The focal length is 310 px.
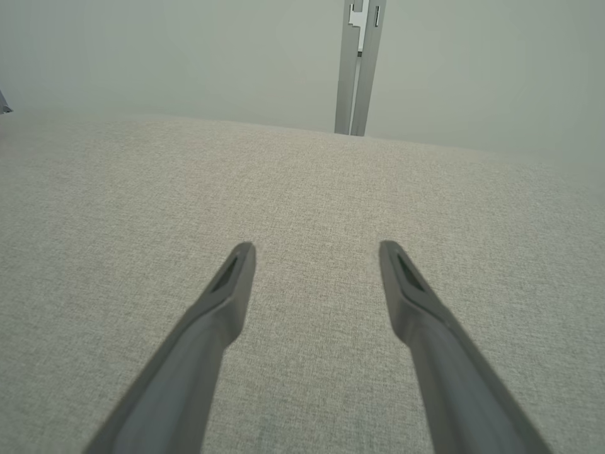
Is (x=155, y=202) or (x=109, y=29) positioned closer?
(x=155, y=202)

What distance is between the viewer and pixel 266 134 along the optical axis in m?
0.434

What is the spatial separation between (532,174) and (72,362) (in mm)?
495

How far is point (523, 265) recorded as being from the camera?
0.247 meters

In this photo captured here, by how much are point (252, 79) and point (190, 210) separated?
1.782ft

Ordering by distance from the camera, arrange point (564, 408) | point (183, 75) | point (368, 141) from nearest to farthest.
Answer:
point (564, 408) < point (368, 141) < point (183, 75)

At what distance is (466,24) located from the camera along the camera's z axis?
577 millimetres

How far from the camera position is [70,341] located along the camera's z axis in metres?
0.193

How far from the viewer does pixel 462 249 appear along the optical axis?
0.847 ft

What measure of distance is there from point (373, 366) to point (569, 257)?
20.7 centimetres

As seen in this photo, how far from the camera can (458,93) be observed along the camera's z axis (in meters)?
0.653

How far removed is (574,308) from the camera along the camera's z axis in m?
0.219

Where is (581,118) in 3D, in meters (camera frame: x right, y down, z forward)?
(0.589, -0.230, 0.628)

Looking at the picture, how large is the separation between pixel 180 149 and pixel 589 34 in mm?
748

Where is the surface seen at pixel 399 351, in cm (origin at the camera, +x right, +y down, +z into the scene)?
(6.0, 7.7, 19.1)

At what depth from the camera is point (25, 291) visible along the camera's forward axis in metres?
0.218

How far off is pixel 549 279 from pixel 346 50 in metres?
0.591

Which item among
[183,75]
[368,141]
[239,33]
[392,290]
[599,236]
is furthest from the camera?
[183,75]

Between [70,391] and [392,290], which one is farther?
[70,391]

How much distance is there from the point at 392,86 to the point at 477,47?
17.2 centimetres

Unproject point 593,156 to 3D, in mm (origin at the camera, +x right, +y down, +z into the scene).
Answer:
(652, -159, 666)

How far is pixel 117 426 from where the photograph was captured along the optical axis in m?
0.054

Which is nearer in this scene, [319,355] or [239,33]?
[319,355]
